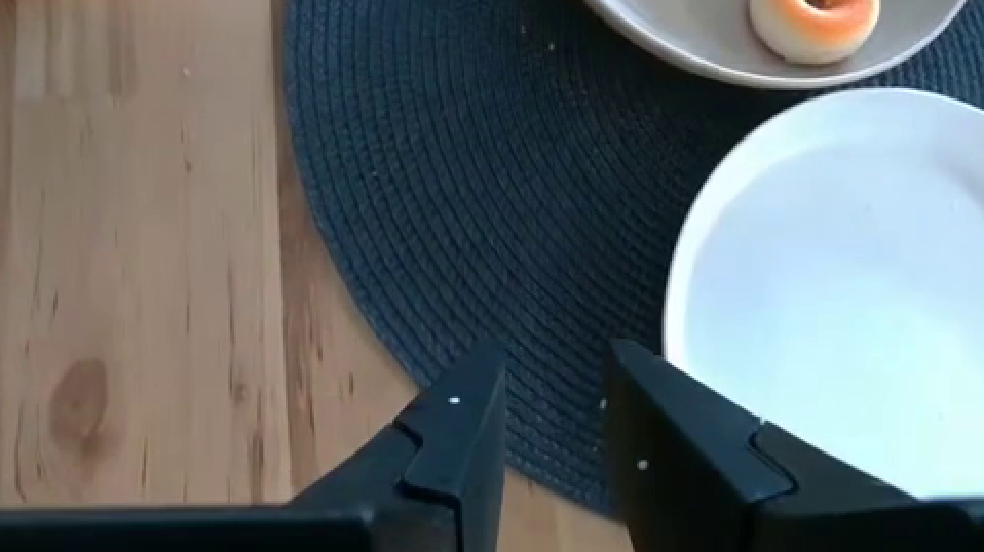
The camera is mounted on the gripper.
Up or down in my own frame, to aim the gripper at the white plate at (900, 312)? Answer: down
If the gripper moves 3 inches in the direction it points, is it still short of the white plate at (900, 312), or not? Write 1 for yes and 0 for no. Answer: 1
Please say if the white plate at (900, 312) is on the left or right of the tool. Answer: right
